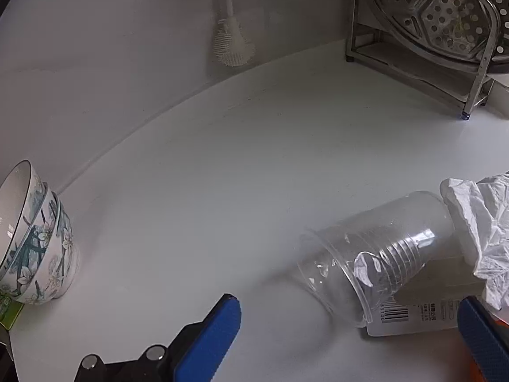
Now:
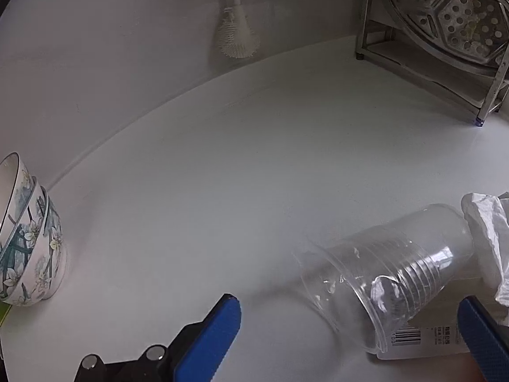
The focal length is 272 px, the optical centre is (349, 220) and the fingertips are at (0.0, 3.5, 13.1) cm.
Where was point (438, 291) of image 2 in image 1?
[419, 269]
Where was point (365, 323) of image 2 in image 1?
[356, 304]
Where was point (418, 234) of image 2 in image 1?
[402, 218]
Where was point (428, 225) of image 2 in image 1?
[411, 210]
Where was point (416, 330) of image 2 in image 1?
[403, 308]
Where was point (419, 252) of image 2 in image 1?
[403, 236]
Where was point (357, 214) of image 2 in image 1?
[349, 205]
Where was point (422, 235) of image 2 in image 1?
[406, 219]
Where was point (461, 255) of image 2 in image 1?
[441, 236]
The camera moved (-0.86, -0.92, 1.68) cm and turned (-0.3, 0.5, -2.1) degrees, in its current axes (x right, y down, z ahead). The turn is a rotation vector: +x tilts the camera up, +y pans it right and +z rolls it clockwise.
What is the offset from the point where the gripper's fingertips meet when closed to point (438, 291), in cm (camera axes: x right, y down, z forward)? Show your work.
Same point in image 1: (419, 269)
Lens distortion: too large to triangulate
Depth: about 14.1 cm
Right of the camera: about 4.9 cm
Down from the camera: about 3.9 cm
From the fingertips = (right, down, depth) - fingertips = (4.9, 3.9, 14.1) - (0.0, 3.5, 13.1) = (4.9, 0.4, 1.0) cm
Between the fingers? maybe
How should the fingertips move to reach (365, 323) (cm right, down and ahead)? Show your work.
Same point in image 1: (356, 304)
Lens distortion: too large to triangulate
Depth: about 16.3 cm
Right of the camera: about 1.0 cm
Down from the camera: about 6.5 cm
From the fingertips = (right, down, depth) - fingertips = (1.0, 6.5, 16.3) - (0.0, 3.5, 13.1) = (1.0, 3.0, 3.2) cm
Between the fingers? no
